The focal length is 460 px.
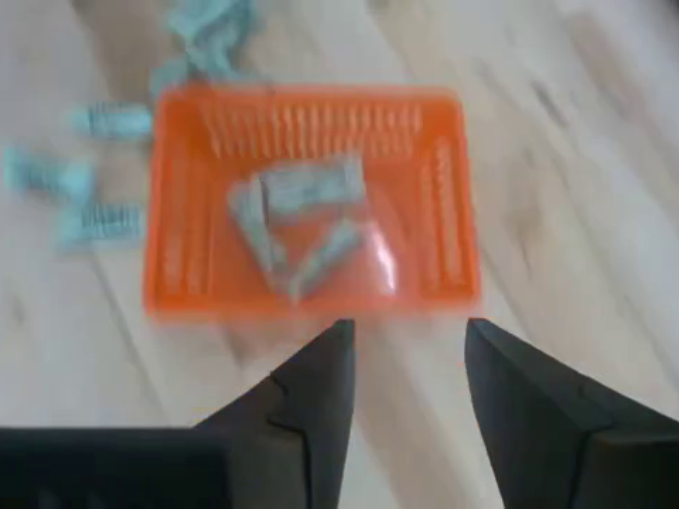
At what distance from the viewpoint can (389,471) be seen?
245 millimetres

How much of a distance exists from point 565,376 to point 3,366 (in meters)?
0.277

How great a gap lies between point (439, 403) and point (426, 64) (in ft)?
0.721

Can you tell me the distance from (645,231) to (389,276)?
0.174 metres

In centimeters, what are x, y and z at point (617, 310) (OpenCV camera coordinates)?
(17.3, 3.5, 27.4)

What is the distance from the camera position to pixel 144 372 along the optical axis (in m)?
0.251

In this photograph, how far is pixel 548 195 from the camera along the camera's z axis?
0.291 metres

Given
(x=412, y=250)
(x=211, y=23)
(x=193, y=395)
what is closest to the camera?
(x=193, y=395)

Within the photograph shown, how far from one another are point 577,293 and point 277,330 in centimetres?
18.3

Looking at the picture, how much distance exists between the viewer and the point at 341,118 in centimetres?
25.0

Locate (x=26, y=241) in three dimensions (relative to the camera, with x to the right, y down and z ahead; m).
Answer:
(-0.174, -0.007, 0.265)

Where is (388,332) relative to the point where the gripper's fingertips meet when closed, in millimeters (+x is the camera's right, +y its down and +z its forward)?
(11, 26, 155)

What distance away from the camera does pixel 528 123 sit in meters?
0.303

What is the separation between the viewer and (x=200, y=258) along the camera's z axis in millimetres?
255

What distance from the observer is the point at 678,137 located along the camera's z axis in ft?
1.010

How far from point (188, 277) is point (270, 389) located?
183 mm

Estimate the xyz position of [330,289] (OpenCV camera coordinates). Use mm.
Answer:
(-5, 20, 267)

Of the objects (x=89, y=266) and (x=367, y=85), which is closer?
(x=89, y=266)

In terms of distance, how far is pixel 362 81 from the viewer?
0.994 feet

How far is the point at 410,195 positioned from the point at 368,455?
0.497ft

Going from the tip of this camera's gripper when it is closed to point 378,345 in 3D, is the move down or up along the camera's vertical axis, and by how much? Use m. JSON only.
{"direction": "down", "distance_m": 0.032}

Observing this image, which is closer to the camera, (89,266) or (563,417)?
(563,417)

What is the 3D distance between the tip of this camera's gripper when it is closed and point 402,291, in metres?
0.162

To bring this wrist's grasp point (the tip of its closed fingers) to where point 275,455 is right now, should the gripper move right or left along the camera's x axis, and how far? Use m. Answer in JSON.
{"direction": "left", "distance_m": 0.024}

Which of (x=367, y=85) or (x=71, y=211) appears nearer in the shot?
(x=71, y=211)

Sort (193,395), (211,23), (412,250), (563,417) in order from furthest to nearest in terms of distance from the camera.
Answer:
1. (211,23)
2. (412,250)
3. (193,395)
4. (563,417)

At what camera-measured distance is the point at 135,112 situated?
27.3cm
